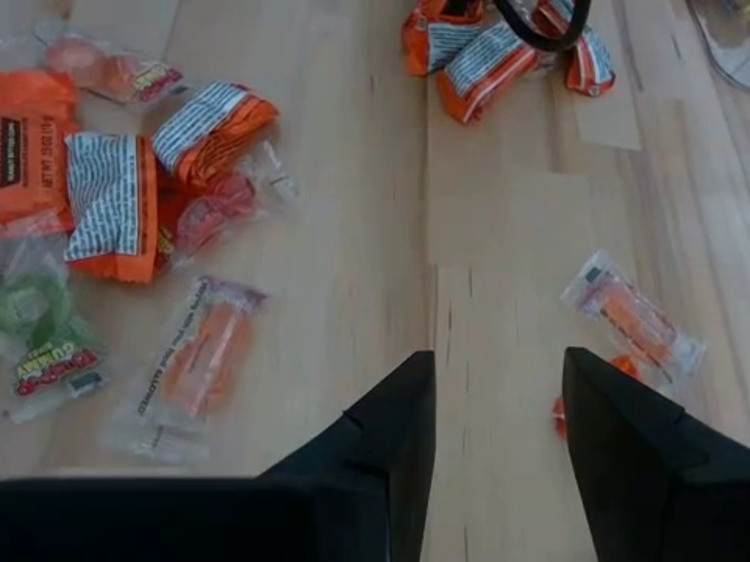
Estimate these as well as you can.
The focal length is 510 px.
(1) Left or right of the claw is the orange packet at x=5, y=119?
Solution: left
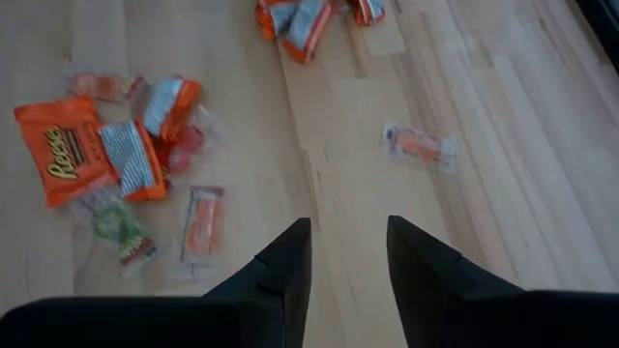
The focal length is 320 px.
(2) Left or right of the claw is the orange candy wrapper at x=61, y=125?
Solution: left
